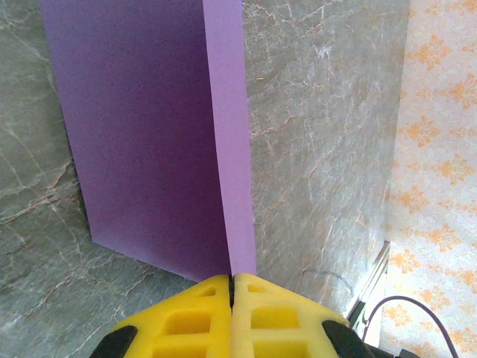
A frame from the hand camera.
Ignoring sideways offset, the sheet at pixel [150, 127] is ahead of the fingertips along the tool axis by 0.4 inches.
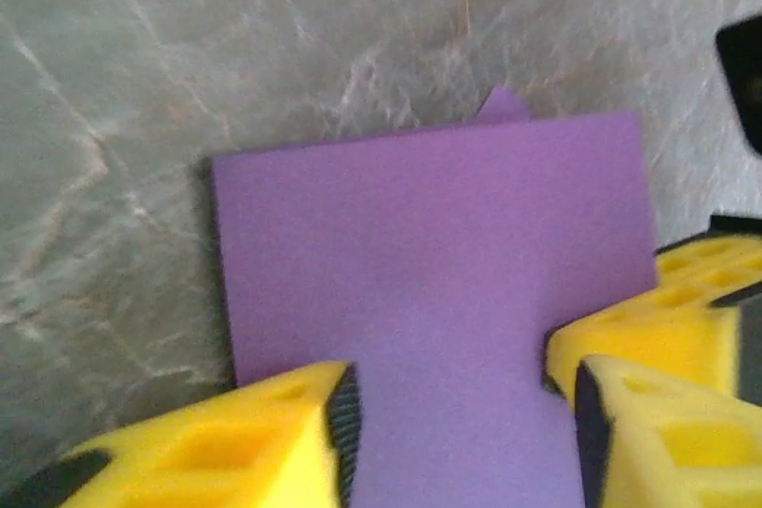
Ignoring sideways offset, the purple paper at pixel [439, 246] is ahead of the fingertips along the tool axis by 0.9 inches.
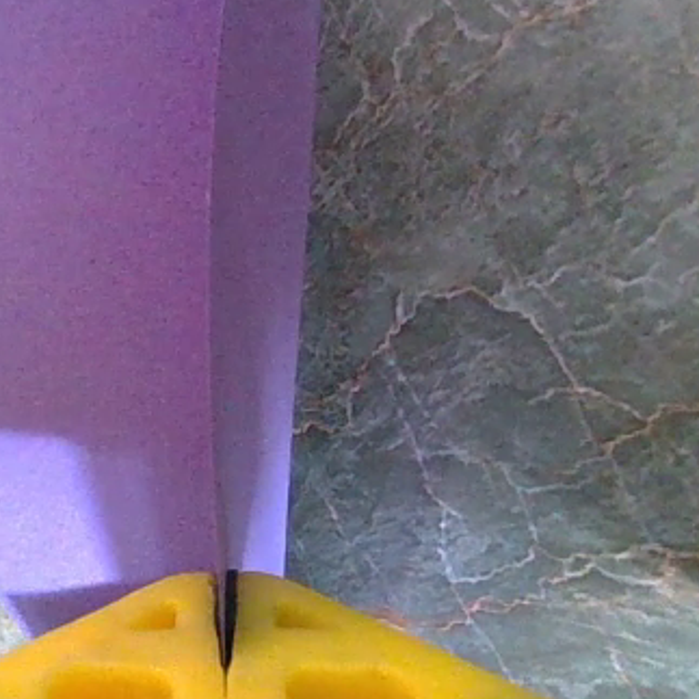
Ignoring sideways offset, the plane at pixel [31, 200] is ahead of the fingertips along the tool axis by 0.9 inches.
